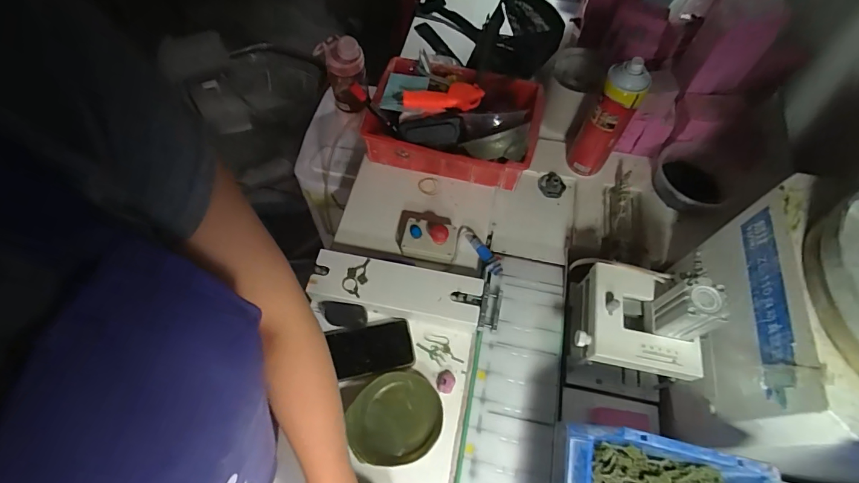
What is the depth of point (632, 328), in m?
0.486
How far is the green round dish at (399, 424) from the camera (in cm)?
56.4
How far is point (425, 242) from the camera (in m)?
0.655
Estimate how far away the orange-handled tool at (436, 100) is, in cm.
72.3
